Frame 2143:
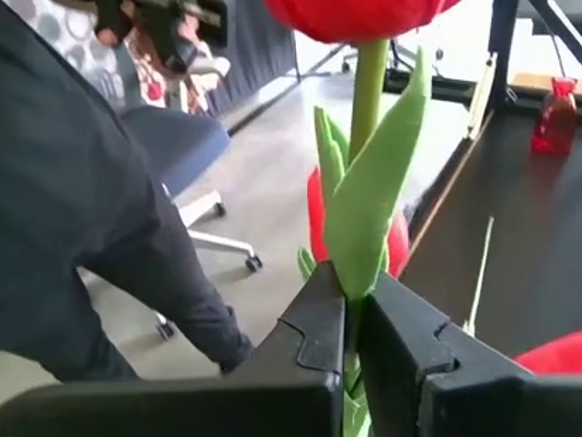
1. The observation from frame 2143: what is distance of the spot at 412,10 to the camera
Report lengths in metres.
0.08
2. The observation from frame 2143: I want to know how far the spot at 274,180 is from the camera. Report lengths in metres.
2.25
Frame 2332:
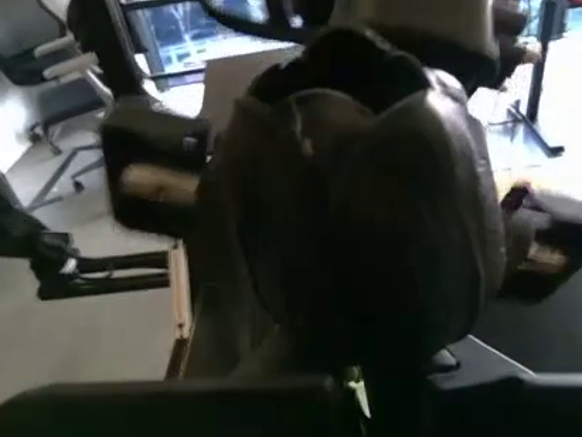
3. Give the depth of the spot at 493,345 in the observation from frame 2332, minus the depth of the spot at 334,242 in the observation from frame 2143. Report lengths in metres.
0.50
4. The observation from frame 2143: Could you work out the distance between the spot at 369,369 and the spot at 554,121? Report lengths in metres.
0.73
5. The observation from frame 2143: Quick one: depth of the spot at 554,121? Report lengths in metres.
0.68
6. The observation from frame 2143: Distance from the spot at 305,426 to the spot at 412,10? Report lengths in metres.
0.07
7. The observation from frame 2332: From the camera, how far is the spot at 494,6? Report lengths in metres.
0.14
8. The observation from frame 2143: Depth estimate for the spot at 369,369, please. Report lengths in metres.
0.09
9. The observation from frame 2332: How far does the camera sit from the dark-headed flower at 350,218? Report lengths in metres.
0.08
